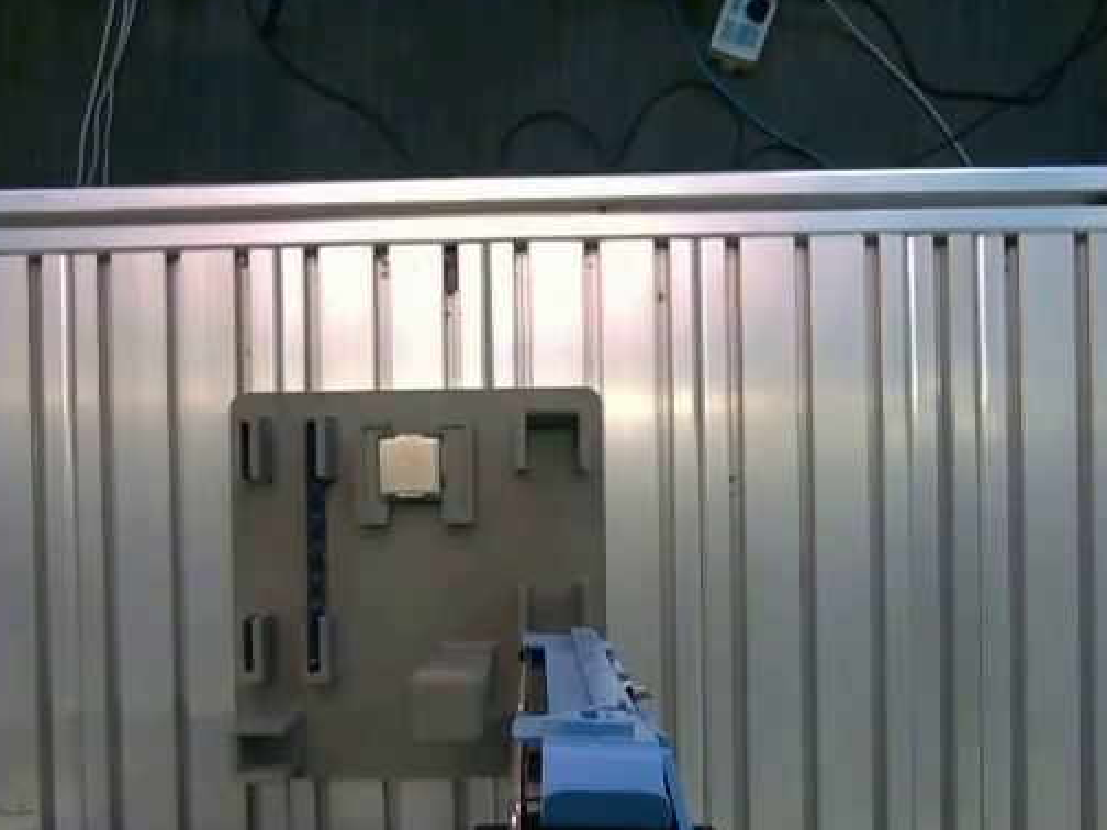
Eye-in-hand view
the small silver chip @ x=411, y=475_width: 1.3 in
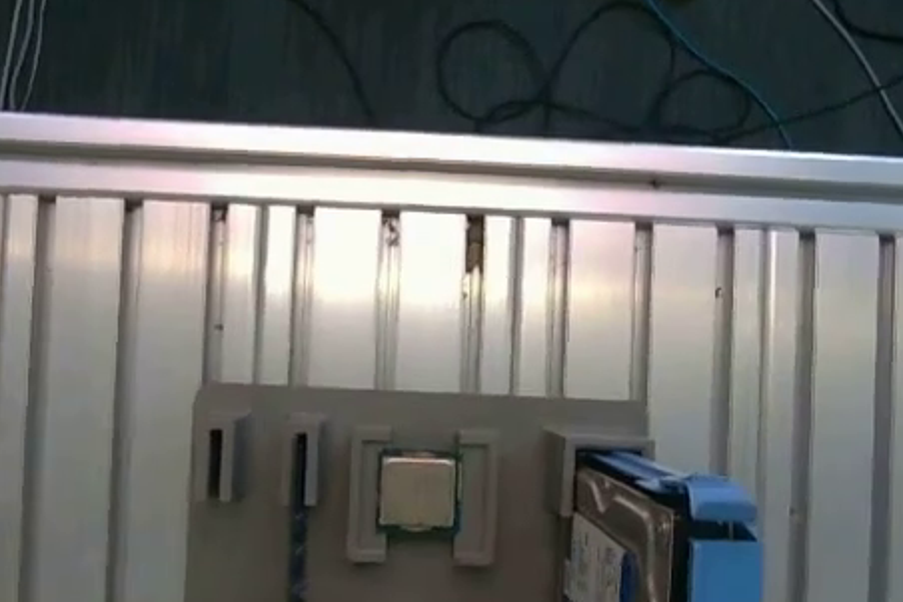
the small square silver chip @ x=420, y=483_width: 1.3 in
